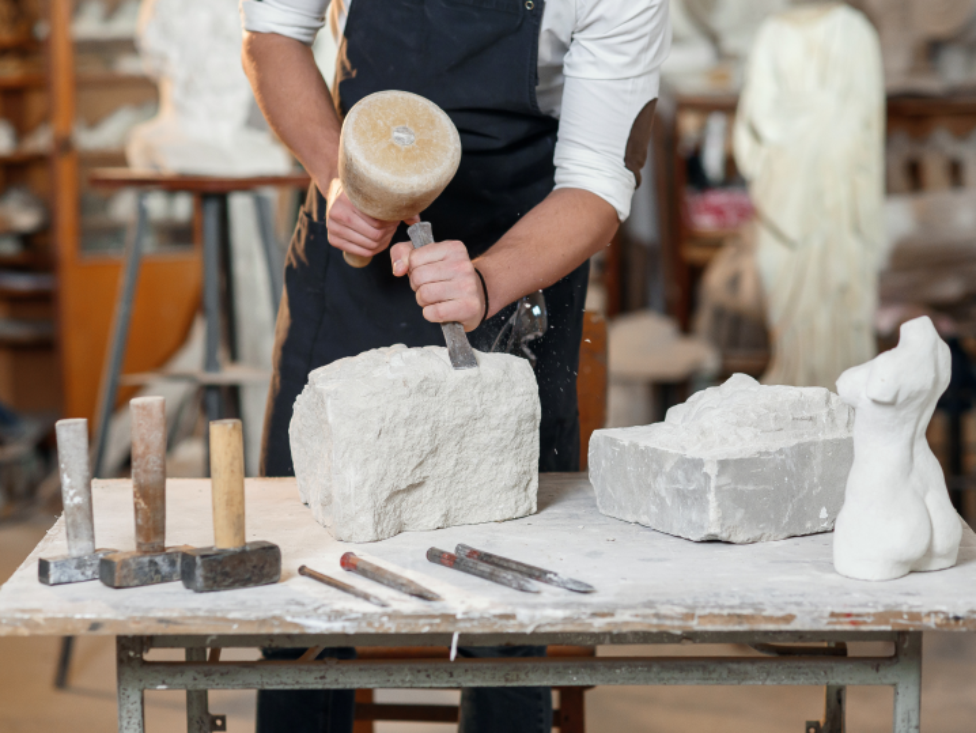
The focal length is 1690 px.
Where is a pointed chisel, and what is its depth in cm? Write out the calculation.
Location: (524, 570)
Edge pixels: (454, 548), (594, 592)
Size in the image = √((594 − 454)² + (592 − 548)²) = 147 px
True size ≈ 18.9 cm
Distance = focal length × true size ÷ size in the image = 1690 × 18.9 ÷ 147 = 217.3 cm
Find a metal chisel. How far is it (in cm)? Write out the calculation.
Location: (449, 328)
Edge pixels: (416, 223), (466, 367)
Size in the image = √((466 − 416)² + (367 − 223)²) = 152 px
True size ≈ 22.4 cm
Distance = focal length × true size ÷ size in the image = 1690 × 22.4 ÷ 152 = 249.1 cm
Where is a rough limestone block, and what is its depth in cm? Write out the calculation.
Location: (732, 464)
Edge pixels: (593, 480), (851, 448)
Size in the image = √((851 − 593)² + (480 − 448)²) = 260 px
True size ≈ 36.9 cm
Distance = focal length × true size ÷ size in the image = 1690 × 36.9 ÷ 260 = 239.8 cm
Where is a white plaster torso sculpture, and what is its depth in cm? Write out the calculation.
Location: (896, 464)
Edge pixels: (888, 578), (907, 322)
Size in the image = √((907 − 888)² + (578 − 322)²) = 257 px
True size ≈ 33.4 cm
Distance = focal length × true size ÷ size in the image = 1690 × 33.4 ÷ 257 = 219.6 cm
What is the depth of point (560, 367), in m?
2.937
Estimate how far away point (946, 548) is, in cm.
222.7
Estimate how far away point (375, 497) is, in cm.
238.0
